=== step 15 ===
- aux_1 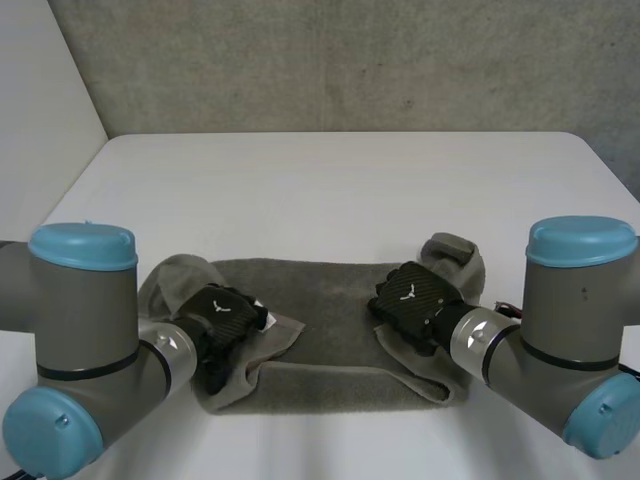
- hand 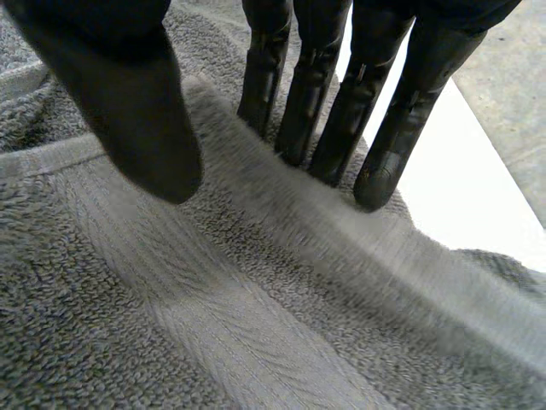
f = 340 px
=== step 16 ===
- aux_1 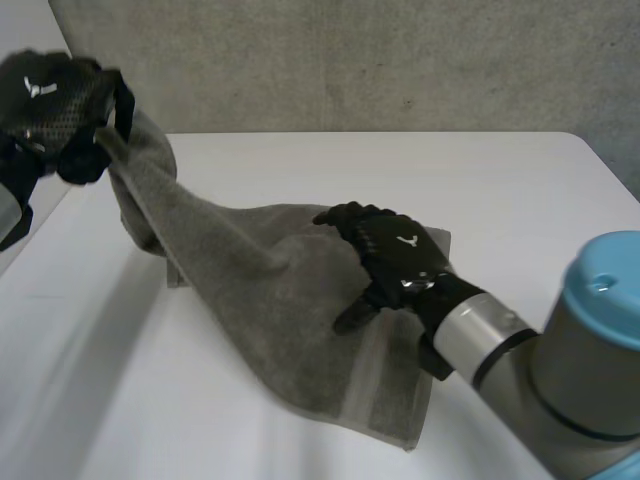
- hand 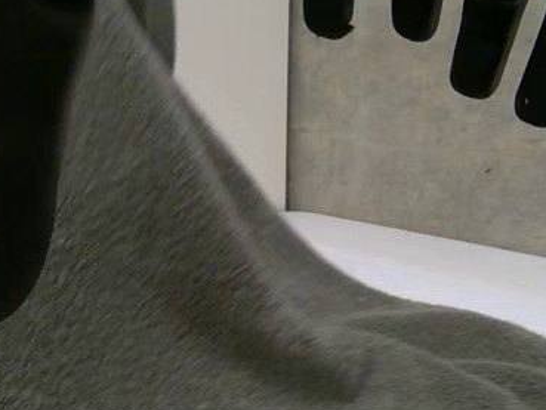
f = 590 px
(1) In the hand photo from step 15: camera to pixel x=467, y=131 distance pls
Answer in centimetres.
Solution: 57.0
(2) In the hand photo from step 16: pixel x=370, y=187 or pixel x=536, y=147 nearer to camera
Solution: pixel x=536, y=147
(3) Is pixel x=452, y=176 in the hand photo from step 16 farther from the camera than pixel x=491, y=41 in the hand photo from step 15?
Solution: Yes.
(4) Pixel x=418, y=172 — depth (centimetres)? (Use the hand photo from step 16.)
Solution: 82.8
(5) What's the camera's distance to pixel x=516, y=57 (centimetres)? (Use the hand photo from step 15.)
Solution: 58.9
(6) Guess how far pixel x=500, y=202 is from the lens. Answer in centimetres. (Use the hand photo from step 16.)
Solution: 74.3
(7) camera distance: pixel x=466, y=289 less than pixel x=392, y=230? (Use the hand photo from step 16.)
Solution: Yes.
